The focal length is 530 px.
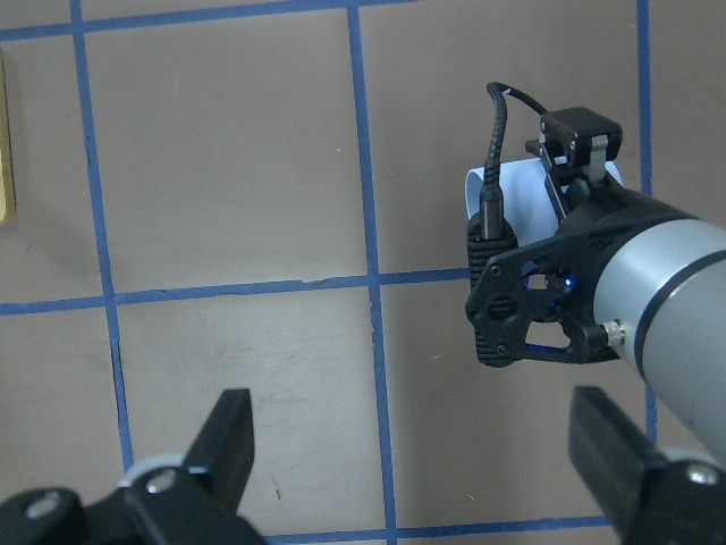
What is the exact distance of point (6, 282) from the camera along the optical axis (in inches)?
18.89

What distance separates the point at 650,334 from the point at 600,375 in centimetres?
29.1

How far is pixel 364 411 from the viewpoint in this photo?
48.3 centimetres

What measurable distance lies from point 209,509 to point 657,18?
1.663ft

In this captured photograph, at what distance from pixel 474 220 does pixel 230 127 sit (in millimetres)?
249

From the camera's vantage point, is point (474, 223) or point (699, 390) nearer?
point (699, 390)

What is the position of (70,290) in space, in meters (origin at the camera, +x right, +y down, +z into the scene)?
(-0.273, 0.017, 0.479)

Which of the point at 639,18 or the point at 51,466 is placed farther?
the point at 51,466

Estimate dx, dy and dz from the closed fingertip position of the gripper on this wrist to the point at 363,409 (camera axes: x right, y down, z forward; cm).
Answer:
(-1.9, 8.7, 32.3)

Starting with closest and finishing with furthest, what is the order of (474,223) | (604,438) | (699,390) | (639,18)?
(604,438)
(699,390)
(474,223)
(639,18)

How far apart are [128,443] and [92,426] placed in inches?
1.46

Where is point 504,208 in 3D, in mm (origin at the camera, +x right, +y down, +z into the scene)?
(82, -39, 329)

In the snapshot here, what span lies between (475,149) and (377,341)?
0.618ft

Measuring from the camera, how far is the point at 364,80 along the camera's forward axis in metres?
0.453

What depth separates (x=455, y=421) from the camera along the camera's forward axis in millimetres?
481

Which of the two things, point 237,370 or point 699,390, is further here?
point 237,370

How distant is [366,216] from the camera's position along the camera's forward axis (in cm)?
46.5

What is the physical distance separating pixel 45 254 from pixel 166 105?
17.4 centimetres

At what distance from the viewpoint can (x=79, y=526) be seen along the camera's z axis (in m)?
0.094

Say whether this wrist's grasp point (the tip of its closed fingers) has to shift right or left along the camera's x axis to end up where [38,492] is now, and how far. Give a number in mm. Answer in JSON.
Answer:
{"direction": "left", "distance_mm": 71}

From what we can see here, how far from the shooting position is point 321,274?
471 millimetres

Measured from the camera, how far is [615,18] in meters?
0.442

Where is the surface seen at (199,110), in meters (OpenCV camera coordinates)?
(-0.150, -0.139, 0.459)

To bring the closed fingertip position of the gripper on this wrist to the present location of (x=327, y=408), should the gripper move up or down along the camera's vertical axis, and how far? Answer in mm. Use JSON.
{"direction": "down", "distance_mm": 86}

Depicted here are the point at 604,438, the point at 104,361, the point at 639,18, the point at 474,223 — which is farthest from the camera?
the point at 104,361

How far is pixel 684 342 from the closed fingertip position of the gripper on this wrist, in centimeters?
10.5

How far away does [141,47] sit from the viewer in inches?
17.92
